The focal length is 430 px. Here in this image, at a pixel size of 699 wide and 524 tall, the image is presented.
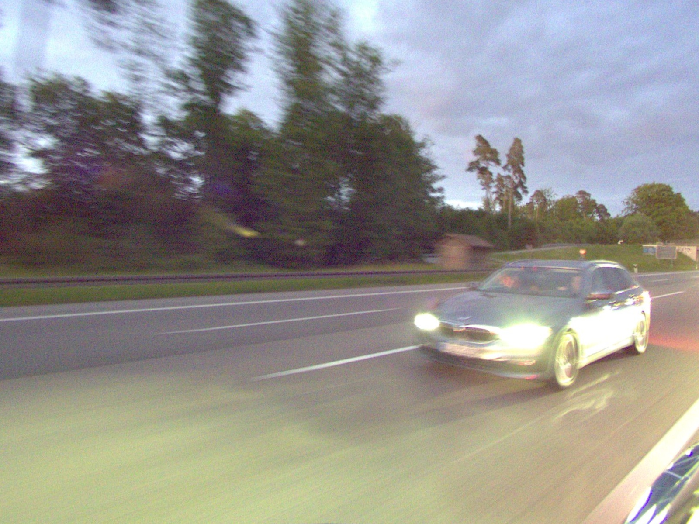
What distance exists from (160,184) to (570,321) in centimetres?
3766

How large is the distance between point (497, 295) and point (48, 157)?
66985 mm

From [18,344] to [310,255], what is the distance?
88.5 feet

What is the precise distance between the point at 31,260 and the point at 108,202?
3711 centimetres

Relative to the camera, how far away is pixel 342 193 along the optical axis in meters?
41.5

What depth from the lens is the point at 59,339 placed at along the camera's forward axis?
7.33 metres

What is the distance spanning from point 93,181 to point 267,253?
36.7 metres

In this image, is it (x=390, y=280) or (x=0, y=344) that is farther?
(x=390, y=280)

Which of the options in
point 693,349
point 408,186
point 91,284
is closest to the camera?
point 693,349

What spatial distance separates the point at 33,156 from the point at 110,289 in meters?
51.7

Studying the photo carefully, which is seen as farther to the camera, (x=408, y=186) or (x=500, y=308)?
(x=408, y=186)

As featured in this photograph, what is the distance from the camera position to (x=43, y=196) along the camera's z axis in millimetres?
58430

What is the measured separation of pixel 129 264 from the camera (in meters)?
24.1

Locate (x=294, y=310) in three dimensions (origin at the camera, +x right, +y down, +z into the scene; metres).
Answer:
(-1.53, 1.28, 11.94)

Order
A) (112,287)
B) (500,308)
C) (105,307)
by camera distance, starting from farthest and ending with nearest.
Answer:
(112,287), (105,307), (500,308)

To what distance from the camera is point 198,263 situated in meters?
27.0

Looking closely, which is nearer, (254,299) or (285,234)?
(254,299)

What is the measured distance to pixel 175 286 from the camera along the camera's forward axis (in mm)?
17118

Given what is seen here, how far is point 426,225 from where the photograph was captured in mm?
53386

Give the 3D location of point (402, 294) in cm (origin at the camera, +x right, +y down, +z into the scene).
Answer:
(210, 124, 1732)

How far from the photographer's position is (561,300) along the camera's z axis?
557 cm

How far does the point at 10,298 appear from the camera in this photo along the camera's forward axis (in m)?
13.0

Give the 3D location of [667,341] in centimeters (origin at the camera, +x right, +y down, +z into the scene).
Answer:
(576, 138, 818)
